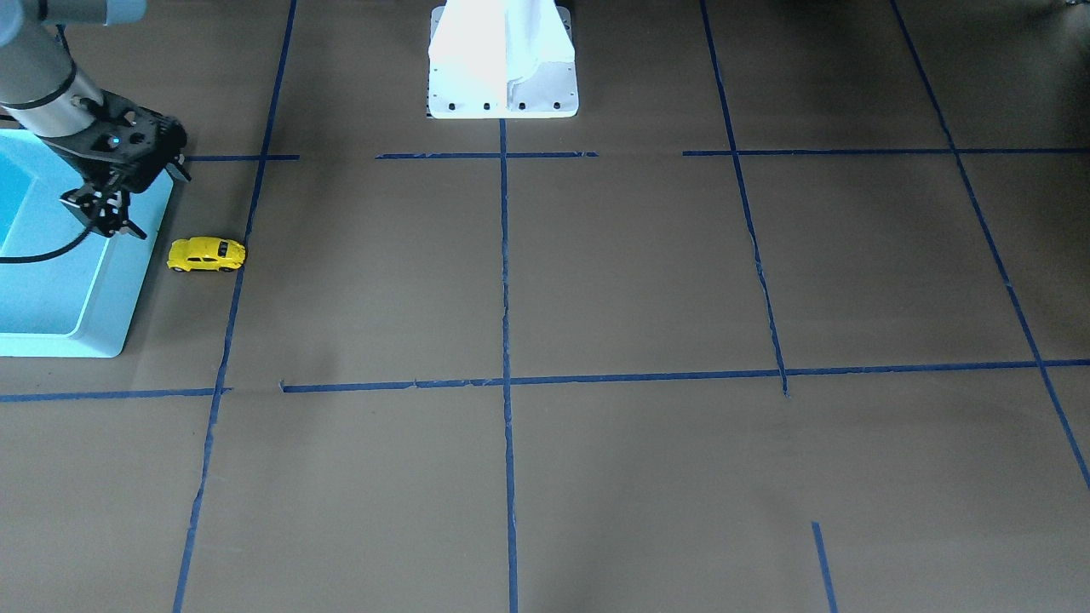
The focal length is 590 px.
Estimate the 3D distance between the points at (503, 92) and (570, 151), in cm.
14.9
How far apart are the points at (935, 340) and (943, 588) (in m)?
0.350
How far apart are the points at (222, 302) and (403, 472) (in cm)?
37.6
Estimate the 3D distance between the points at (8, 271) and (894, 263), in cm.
134.8
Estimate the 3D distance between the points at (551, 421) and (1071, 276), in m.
0.879
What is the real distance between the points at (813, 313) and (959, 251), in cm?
29.0
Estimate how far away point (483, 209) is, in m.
0.956
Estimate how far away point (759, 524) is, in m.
0.770
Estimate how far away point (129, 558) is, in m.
0.724
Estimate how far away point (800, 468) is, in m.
0.806
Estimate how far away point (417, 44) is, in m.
1.087
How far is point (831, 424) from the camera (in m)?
0.829
